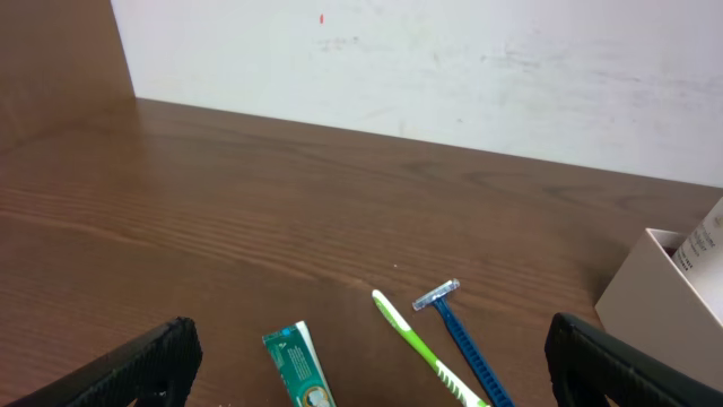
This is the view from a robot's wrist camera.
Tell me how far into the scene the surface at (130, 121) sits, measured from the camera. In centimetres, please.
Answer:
The camera is 58.5 centimeters from the surface at (130, 121).
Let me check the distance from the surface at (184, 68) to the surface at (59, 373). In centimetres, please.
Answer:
Around 52.2 centimeters, point to point.
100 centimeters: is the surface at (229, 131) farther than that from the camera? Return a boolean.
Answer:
false
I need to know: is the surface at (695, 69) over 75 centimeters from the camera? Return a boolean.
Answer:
false
